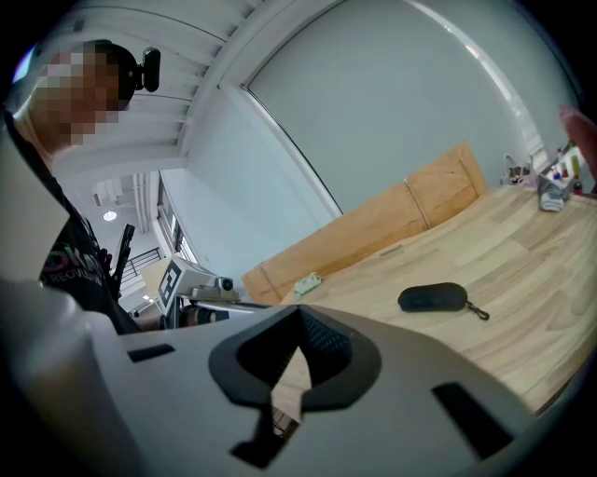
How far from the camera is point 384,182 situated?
0.75 m

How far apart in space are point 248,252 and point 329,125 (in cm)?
125.4

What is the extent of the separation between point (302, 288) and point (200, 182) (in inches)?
62.72

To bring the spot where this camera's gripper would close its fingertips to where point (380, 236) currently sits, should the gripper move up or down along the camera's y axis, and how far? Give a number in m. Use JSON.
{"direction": "up", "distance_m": 0.045}

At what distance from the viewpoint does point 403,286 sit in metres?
0.36

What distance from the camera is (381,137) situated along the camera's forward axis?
0.68 meters

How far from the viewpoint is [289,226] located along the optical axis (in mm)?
985

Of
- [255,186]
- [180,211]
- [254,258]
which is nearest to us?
[255,186]

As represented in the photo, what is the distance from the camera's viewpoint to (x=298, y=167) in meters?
0.82

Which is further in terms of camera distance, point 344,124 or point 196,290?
point 344,124

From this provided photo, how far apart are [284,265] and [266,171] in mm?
709

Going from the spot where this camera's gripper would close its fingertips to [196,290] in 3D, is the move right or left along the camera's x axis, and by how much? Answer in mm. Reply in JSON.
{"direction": "left", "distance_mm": 115}

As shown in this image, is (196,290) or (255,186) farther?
(255,186)

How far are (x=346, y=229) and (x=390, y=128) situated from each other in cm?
69.3

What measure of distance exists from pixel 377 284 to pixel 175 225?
151.31 inches

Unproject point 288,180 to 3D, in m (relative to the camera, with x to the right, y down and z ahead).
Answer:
(-0.063, -0.353, 0.872)

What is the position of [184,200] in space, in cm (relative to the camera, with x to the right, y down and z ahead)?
(-168.4, -50.0, 169.8)

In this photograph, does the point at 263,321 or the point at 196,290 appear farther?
the point at 196,290

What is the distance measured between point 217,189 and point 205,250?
0.99 metres

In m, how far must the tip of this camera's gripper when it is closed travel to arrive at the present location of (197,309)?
0.12

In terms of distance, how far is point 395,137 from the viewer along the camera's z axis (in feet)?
2.10

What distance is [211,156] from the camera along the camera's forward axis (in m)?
1.16

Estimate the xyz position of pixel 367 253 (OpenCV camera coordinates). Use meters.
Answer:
(0.389, 0.108, 0.733)

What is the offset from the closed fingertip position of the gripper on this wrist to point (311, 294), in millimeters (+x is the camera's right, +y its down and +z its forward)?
(75, 272, 610)

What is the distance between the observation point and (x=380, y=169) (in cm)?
74.2

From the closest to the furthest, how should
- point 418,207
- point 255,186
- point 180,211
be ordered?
point 418,207
point 255,186
point 180,211

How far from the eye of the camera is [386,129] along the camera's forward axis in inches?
25.45
